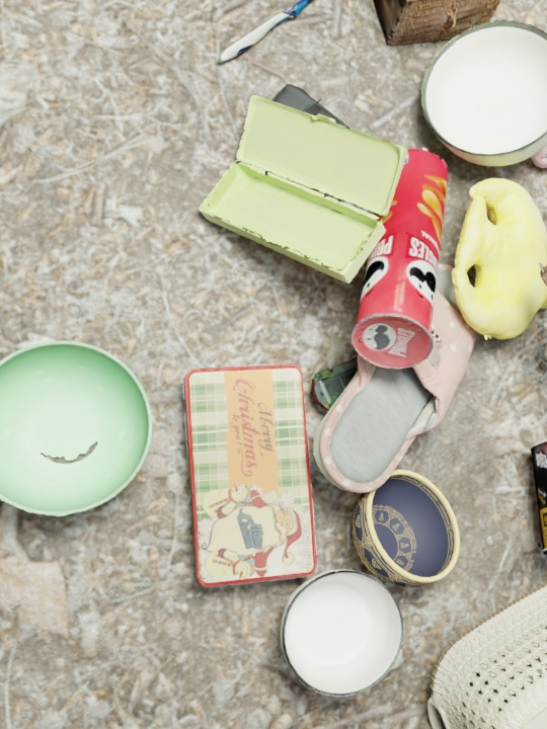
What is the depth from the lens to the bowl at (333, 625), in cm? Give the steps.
Edge pixels: (340, 569), (340, 697)
True span across the line of sight ≈ 12.1 cm
Span in pixels = 697 − 569 = 128 px
Focal length ≈ 930 px
Distance from the camera = focal length × true span / span in pixels = 930 × 12.1 / 128 = 87.9 cm
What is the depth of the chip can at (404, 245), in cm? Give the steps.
Edge pixels: (411, 147), (391, 368)
True span across the line of sight ≈ 21.1 cm
Span in pixels = √((411 − 391)² + (368 − 147)²) = 222 px
Distance from the camera = focal length × true span / span in pixels = 930 × 21.1 / 222 = 88.4 cm
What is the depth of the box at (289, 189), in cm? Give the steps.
Edge pixels: (228, 167), (381, 237)
True span across the line of sight ≈ 15.9 cm
Span in pixels = √((381 − 228)² + (237 − 167)²) = 168 px
Distance from the camera = focal length × true span / span in pixels = 930 × 15.9 / 168 = 88.0 cm
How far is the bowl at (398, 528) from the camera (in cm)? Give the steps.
Edge pixels: (406, 470), (406, 586)
True span across the line of sight ≈ 11.3 cm
Span in pixels = 586 − 470 = 116 px
Distance from the camera = focal length × true span / span in pixels = 930 × 11.3 / 116 = 90.6 cm
